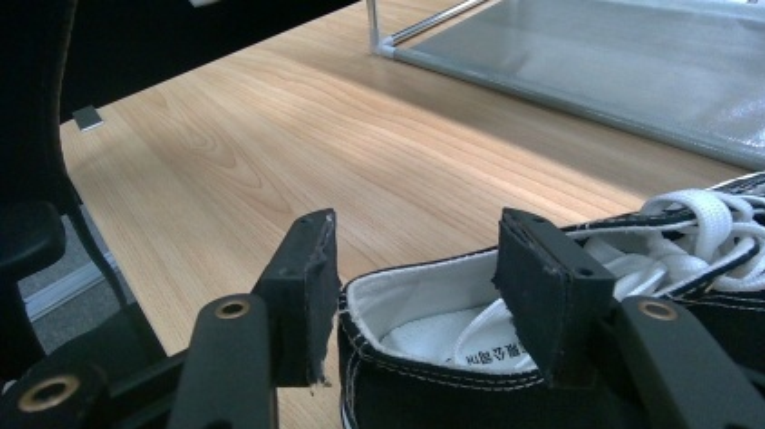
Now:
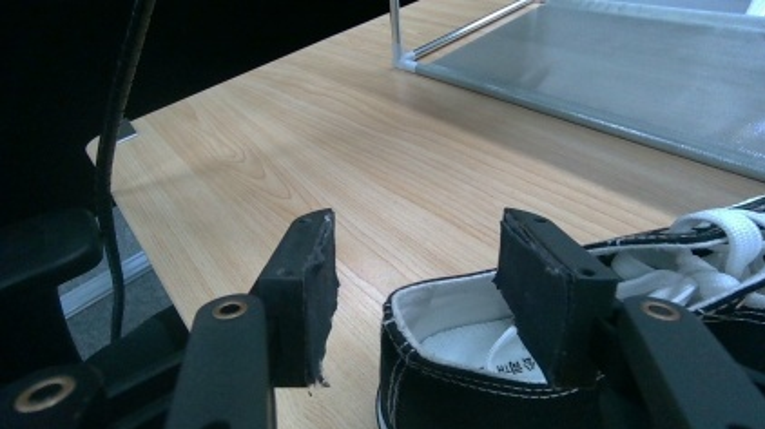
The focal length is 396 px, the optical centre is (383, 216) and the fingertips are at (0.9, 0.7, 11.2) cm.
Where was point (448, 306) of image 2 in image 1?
[414, 296]
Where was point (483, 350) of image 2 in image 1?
[452, 340]
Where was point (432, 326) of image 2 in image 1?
[398, 317]
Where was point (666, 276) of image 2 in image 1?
[637, 260]
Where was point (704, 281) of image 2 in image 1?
[673, 265]
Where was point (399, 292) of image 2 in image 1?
[356, 281]
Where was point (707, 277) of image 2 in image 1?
[677, 261]
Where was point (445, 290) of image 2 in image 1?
[408, 278]
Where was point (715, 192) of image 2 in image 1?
[688, 176]
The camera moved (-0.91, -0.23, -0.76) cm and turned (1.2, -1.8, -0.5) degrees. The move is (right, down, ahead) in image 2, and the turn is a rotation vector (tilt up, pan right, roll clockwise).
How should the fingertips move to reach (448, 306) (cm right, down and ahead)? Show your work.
In image 1: (414, 296)
Lens distortion: small
Without the rotation = (414, 296) rotated by (-1.2, 1.8, 0.5) degrees = (426, 305)
Parallax in x = 426 − 448 = -22 px
Pixels from centre = 426 − 383 = 43 px
Depth = (focal length × move right − pixels from centre × move ahead) / parallax = (396 × (-0.91) − 43 × (-0.76)) / (-22) = (-360.36 − (-32.68)) / (-22) = -327.68 / (-22) = 14.9 cm
Right of the camera = (x − centre x) × depth / focal length = (448 − 383) × 14.9 / 396 = 2.4 cm
Down from the camera = (y − centre y) × depth / focal length = (306 − 216) × 14.9 / 396 = 3.4 cm
Offset = (right, down, depth) − fingertips = (2.4, 3.4, 14.9) − (0.9, 0.7, 11.2) = (1.5, 2.7, 3.7) cm
If I closed now, would that point be between the fingertips? no
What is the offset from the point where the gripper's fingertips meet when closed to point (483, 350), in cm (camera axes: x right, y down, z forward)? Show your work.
In image 1: (452, 340)
Lens distortion: small
Without the rotation = (452, 340) rotated by (-1.2, 1.8, 0.5) degrees = (464, 351)
Parallax in x = 464 − 483 = -19 px
Pixels from centre = 464 − 383 = 81 px
Depth = (focal length × move right − pixels from centre × move ahead) / parallax = (396 × (-0.91) − 81 × (-0.76)) / (-19) = (-360.36 − (-61.56)) / (-19) = -298.8 / (-19) = 15.7 cm
Right of the camera = (x − centre x) × depth / focal length = (483 − 383) × 15.7 / 396 = 4.0 cm
Down from the camera = (y − centre y) × depth / focal length = (350 − 216) × 15.7 / 396 = 5.3 cm
Offset = (right, down, depth) − fingertips = (4.0, 5.3, 15.7) − (0.9, 0.7, 11.2) = (3.1, 4.6, 4.5) cm
If I closed now, would that point be between the fingertips? no
